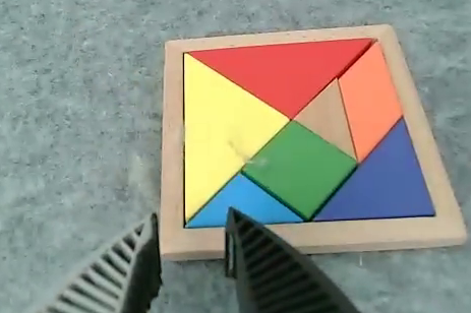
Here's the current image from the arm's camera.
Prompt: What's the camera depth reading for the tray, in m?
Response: 0.213 m, roughly.

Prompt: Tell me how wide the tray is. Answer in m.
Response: The tray: about 0.121 m.

